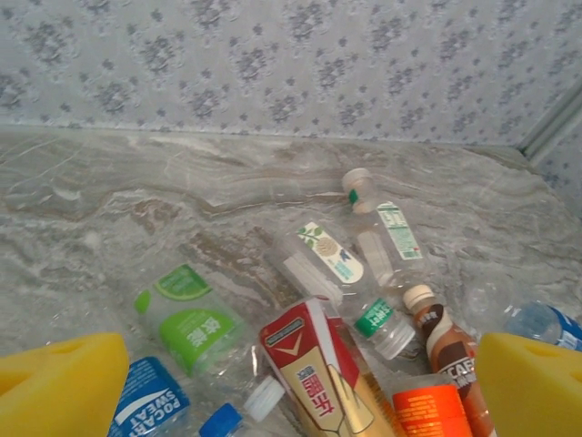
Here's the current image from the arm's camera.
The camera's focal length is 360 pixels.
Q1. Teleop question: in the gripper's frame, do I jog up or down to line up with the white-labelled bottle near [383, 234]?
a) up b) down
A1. b)

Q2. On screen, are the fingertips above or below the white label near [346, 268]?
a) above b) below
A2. b)

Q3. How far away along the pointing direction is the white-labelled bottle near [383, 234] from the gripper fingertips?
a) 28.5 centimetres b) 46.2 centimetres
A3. a)

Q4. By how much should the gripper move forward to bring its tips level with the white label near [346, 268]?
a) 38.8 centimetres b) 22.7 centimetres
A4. b)

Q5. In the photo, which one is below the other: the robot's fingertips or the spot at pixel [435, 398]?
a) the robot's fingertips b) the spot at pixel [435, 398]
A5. b)

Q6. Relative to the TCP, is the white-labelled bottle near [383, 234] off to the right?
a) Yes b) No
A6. a)

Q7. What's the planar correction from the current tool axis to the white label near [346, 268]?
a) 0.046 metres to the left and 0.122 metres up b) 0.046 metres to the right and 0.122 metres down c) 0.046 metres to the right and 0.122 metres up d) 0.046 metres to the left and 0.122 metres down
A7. b)

